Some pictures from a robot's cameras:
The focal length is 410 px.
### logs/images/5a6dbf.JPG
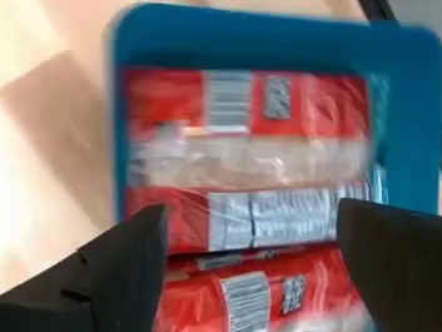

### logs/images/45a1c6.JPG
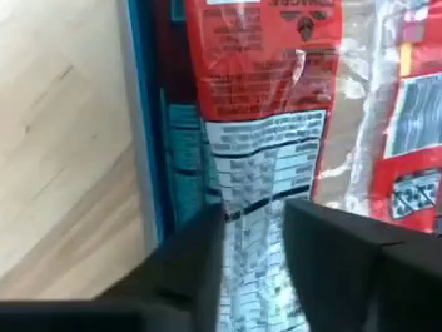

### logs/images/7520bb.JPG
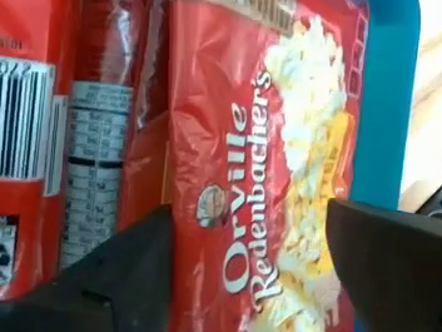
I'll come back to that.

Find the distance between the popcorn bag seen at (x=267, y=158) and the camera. 11.1cm
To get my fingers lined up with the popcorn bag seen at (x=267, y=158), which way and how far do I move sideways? 0.4cm right
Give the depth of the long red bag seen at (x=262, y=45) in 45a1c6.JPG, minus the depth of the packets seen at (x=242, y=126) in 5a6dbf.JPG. -11.4cm
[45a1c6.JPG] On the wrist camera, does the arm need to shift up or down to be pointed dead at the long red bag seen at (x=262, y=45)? up
